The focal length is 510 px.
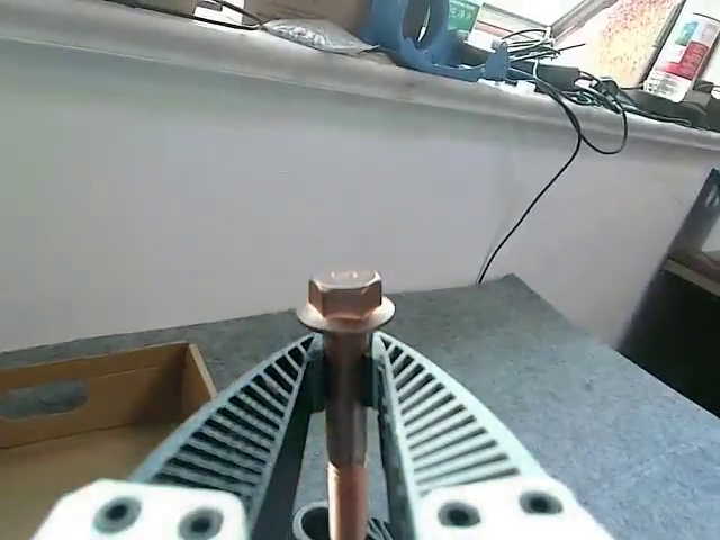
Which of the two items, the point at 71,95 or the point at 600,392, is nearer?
the point at 71,95

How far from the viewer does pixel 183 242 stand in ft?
1.427

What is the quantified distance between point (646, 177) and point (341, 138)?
57.4 centimetres

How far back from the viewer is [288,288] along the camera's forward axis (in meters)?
0.517

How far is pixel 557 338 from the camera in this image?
626 millimetres

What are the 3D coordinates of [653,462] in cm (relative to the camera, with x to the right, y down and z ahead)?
(27.0, 17.8, 45.8)

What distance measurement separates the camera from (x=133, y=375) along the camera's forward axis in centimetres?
32.5

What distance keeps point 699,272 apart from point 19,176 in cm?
106.6

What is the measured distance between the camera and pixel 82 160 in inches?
14.13

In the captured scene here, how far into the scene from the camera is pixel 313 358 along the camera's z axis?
0.111 m

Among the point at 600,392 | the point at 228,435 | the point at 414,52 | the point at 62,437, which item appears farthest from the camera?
the point at 600,392

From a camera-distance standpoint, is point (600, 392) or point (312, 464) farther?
point (600, 392)

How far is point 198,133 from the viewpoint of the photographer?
1.276ft

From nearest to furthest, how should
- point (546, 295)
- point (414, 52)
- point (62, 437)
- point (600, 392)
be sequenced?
1. point (62, 437)
2. point (414, 52)
3. point (600, 392)
4. point (546, 295)

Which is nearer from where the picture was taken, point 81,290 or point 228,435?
point 228,435

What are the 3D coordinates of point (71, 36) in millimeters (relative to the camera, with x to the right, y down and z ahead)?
(-161, -131, 294)

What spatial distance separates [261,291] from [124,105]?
0.703 feet

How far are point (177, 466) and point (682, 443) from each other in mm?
555

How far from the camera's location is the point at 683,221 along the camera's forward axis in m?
0.953

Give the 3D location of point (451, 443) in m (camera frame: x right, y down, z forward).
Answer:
(0.017, 0.031, 0.087)

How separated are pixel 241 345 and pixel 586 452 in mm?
322

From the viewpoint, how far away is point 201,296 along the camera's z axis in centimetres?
47.0

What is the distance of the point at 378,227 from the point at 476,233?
158mm
